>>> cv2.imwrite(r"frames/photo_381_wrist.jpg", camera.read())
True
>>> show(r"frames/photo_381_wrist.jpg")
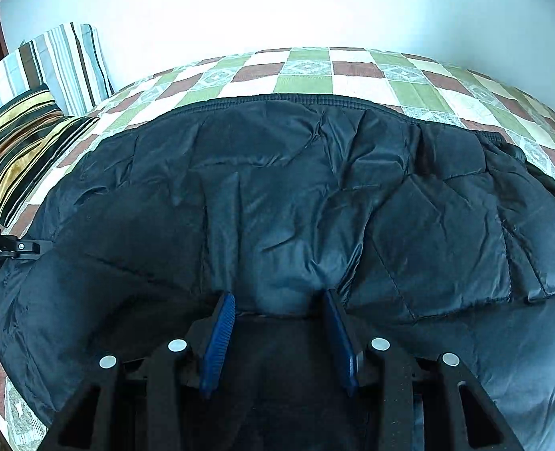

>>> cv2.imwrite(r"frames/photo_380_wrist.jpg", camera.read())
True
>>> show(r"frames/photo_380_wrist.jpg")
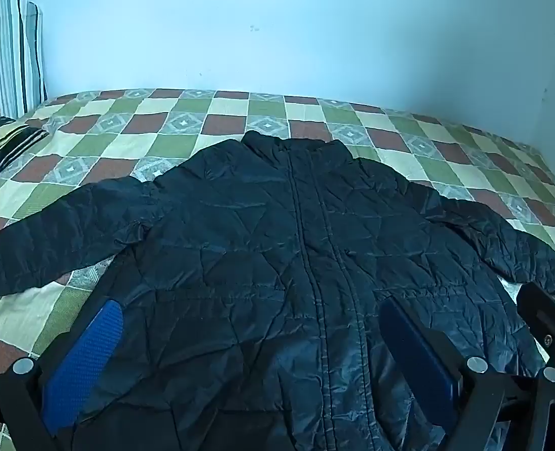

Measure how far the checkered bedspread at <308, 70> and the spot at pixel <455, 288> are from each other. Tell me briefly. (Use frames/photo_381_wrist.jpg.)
Just about 0.457m.
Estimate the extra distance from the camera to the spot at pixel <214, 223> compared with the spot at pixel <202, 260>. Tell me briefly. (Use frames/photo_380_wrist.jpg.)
Something like 0.057m.
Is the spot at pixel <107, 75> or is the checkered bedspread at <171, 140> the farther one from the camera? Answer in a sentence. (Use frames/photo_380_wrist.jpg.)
The spot at pixel <107, 75> is the farther one.
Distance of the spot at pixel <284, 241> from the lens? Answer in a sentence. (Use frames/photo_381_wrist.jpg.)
It's roughly 0.126m from the lens.
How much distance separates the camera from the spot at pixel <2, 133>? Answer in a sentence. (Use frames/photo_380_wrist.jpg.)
The depth is 0.521m.
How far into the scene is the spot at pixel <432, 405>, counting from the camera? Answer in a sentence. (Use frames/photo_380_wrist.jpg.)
I'd estimate 0.070m.
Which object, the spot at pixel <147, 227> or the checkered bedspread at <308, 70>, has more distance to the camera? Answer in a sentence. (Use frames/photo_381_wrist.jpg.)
It would be the checkered bedspread at <308, 70>.
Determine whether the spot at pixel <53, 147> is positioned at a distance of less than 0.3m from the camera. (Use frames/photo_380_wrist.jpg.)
No
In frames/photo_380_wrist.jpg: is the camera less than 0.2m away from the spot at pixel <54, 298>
No
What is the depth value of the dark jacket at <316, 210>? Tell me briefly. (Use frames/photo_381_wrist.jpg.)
Around 0.135m.
